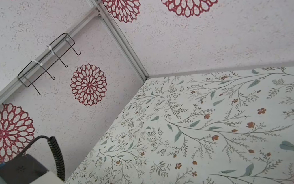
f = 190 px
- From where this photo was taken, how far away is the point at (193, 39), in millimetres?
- approximately 685 mm
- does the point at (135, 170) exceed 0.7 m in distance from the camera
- no
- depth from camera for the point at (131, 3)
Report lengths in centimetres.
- approximately 72.7 cm
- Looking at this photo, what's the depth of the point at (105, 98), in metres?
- approximately 0.854 m
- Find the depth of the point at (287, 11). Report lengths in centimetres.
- approximately 50.2 cm
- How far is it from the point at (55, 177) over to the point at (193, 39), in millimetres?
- approximately 641 mm
